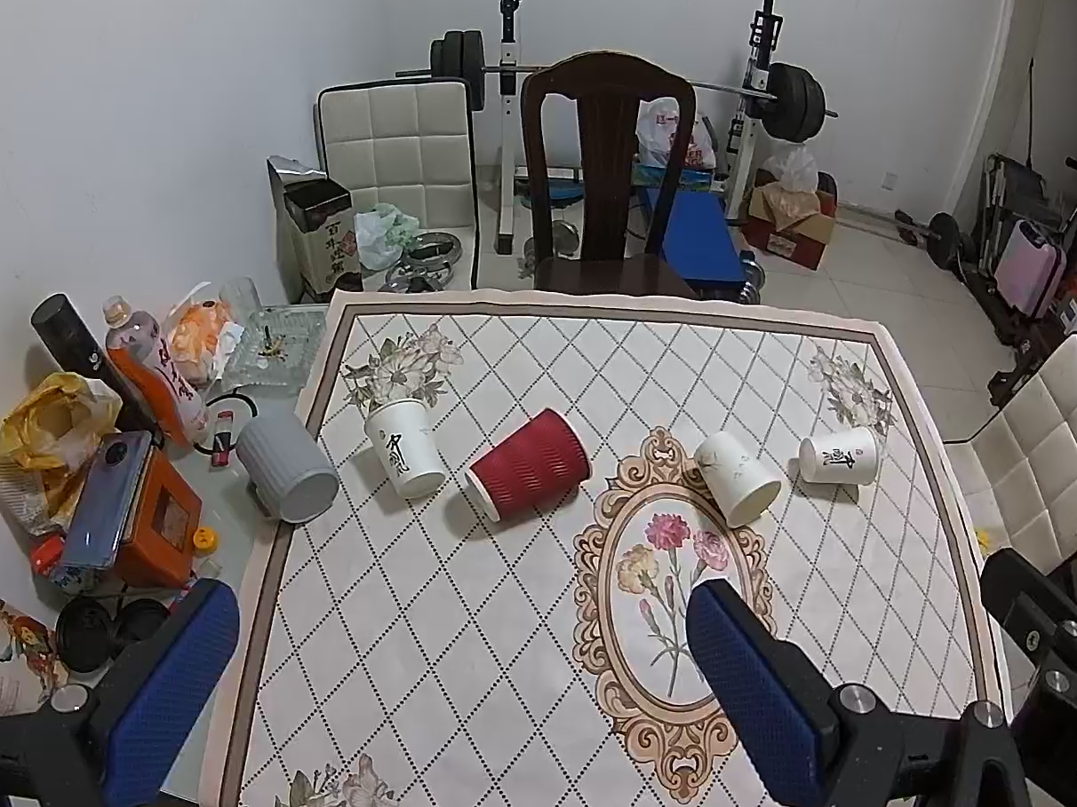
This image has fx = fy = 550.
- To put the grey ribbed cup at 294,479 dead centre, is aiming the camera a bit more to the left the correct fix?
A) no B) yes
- B
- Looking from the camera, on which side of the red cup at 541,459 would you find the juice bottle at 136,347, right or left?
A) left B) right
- A
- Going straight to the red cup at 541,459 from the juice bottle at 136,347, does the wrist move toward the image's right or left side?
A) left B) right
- B
